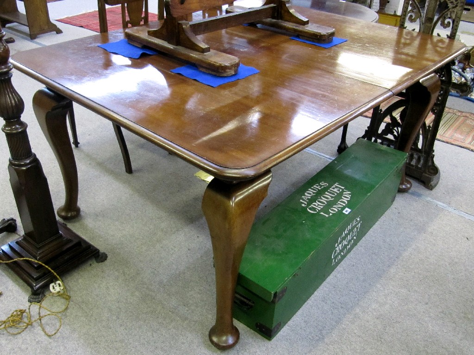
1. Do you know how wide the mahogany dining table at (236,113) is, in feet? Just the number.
3.9
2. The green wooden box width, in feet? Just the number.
1.1
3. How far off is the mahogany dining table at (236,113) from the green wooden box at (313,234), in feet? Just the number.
2.1
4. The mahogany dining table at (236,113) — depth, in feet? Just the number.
8.0
